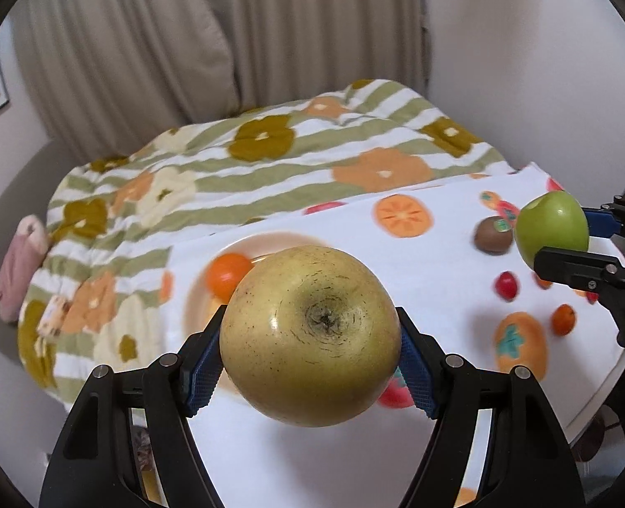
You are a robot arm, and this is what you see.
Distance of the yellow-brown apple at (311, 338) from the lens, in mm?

Approx. 69 millimetres

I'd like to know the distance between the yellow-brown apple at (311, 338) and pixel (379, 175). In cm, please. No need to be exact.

Approx. 67 centimetres

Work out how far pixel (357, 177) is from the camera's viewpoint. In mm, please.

Approx. 670 millimetres

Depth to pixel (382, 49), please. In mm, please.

Approx. 980 millimetres

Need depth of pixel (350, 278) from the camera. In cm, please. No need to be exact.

Approx. 8 centimetres

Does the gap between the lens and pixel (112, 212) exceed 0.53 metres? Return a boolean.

True

